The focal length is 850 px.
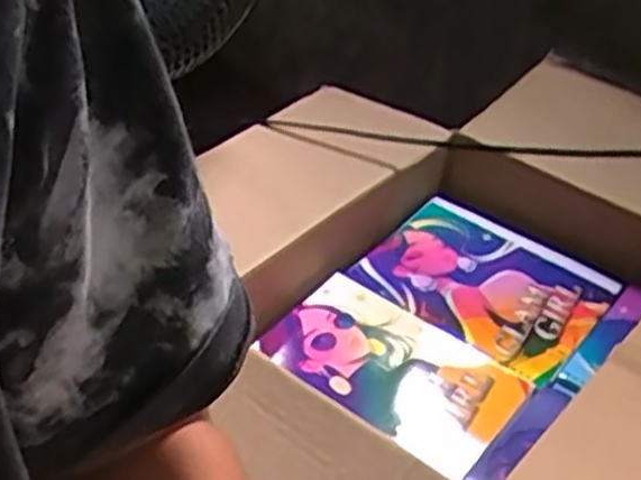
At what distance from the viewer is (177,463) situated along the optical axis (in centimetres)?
30.3

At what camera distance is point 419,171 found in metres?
0.788

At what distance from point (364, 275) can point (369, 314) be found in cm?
4.4

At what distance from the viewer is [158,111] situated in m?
0.242

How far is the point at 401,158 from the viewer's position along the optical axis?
2.550ft

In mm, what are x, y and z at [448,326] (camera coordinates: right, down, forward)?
(107, 73, 706)

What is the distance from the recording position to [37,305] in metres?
0.224

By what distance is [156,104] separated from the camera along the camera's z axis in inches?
9.51

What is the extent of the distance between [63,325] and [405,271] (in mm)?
542

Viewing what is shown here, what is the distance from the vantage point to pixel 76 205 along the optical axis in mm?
219

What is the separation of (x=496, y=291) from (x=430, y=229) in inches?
3.73

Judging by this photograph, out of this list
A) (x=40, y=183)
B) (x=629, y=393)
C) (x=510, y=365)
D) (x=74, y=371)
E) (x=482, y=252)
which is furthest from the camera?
(x=482, y=252)

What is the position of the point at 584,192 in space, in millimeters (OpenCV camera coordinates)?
(245, -44, 783)

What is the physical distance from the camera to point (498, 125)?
1.059 m

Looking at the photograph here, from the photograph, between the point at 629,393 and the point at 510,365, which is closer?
the point at 629,393

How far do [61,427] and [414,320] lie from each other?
0.464 m

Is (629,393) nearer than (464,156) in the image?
Yes

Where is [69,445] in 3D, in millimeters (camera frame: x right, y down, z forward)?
(-80, 65, 270)

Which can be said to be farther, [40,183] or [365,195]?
[365,195]

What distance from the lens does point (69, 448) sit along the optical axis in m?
0.270

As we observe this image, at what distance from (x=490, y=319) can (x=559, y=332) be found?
0.059 meters

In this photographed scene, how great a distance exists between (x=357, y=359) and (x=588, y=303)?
0.210m

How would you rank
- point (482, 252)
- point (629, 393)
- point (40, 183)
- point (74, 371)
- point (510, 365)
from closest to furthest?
point (40, 183)
point (74, 371)
point (629, 393)
point (510, 365)
point (482, 252)
